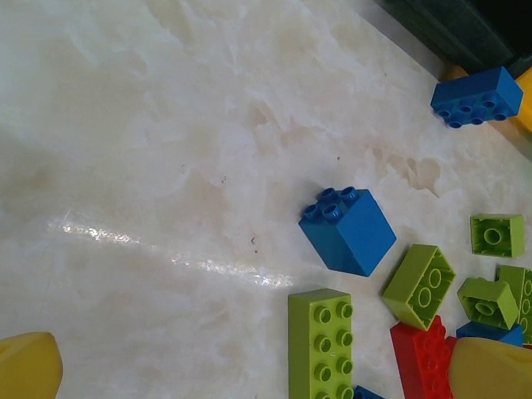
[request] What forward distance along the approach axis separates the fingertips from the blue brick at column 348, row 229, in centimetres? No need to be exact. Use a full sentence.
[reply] Depth-wise, along the approach, the blue brick at column 348, row 229 lies in front of the fingers by 11 cm.
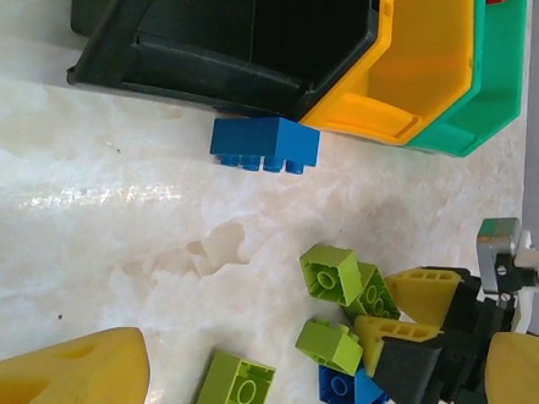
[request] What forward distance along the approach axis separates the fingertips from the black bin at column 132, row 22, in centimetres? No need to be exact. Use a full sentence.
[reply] Depth-wise, along the approach, the black bin at column 132, row 22 lies in front of the fingers by 10 cm.
